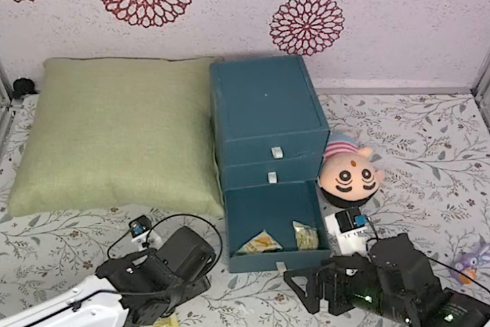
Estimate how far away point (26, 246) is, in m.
0.978
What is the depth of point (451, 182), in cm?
107.4
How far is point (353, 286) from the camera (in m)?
0.714
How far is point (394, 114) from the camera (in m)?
1.202
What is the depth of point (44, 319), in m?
0.508
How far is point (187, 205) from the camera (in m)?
0.960
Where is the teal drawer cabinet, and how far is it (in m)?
(271, 120), 0.892 m
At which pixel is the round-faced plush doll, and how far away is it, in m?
(349, 178), 0.974 m
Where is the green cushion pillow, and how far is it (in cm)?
(148, 141), 97.5 cm
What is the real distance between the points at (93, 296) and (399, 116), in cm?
88.3
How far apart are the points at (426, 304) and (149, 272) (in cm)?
35.2
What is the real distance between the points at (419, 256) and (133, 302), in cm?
34.8
